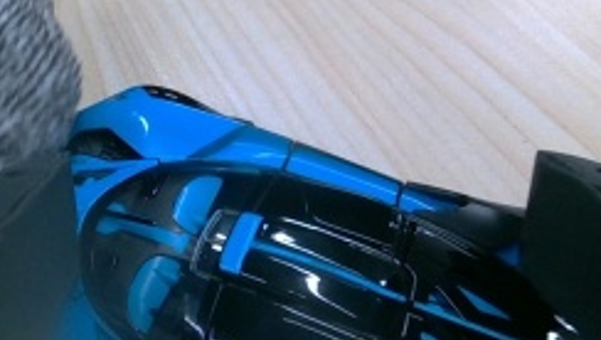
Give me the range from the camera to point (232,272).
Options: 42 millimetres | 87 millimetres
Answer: 87 millimetres
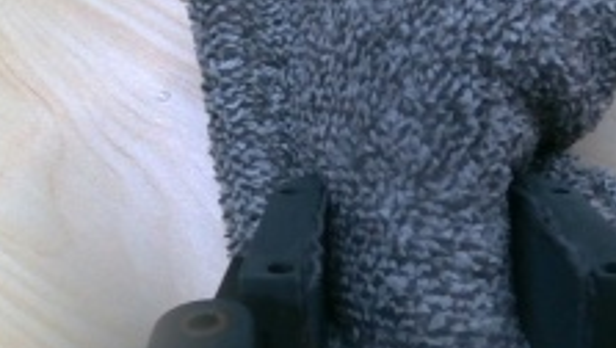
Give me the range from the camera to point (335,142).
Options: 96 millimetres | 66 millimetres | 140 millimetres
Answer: 96 millimetres
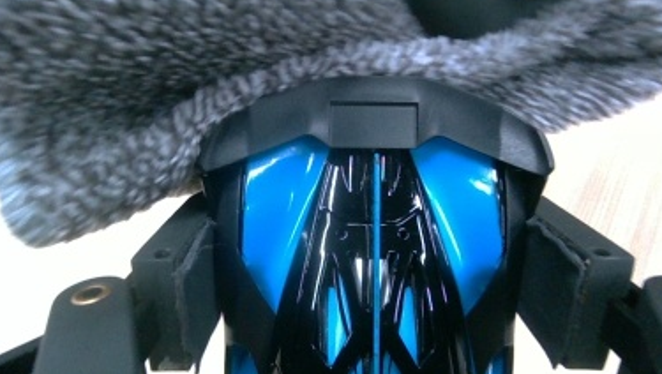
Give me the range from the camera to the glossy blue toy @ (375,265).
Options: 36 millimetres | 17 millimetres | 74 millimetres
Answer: 74 millimetres
